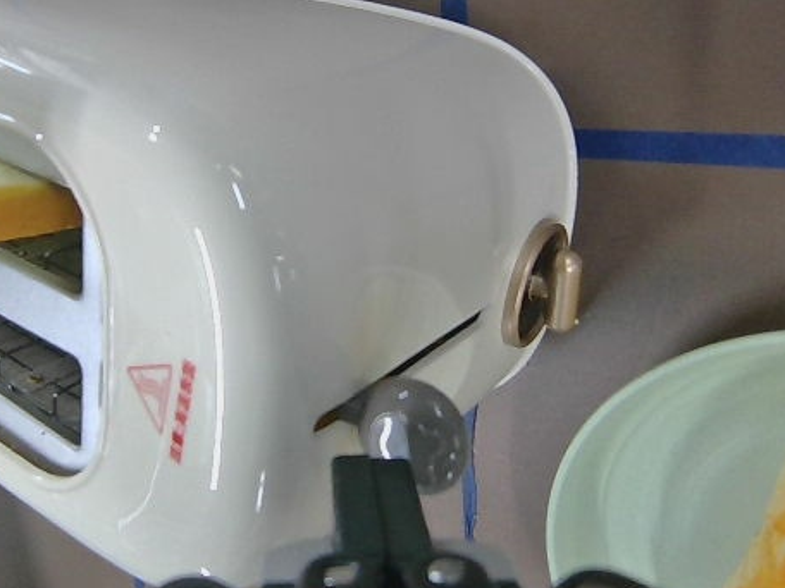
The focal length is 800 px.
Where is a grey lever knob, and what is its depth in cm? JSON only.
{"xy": [412, 428], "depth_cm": 15.4}
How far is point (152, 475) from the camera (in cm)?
17.2
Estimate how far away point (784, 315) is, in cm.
24.2
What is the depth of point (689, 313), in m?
0.259
